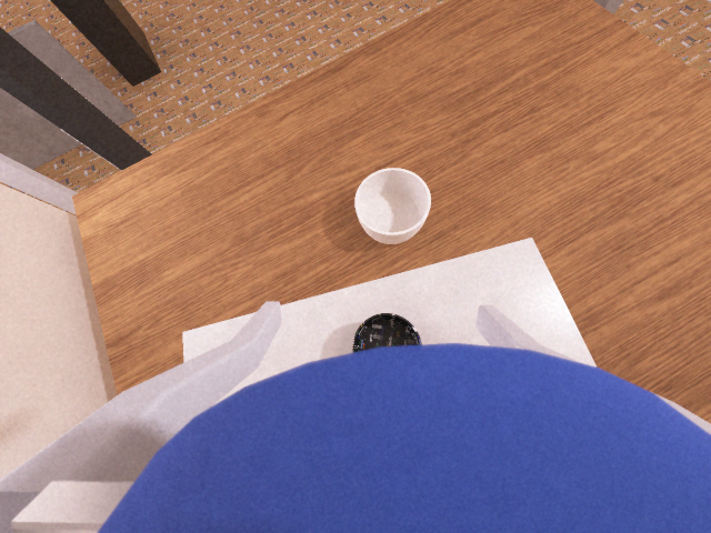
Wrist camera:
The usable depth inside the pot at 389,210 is 2.3 inches.
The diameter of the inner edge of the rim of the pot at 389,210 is 4.7 inches.
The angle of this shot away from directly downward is 18°.
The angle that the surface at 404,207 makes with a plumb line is 90°.
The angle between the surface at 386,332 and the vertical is 90°.
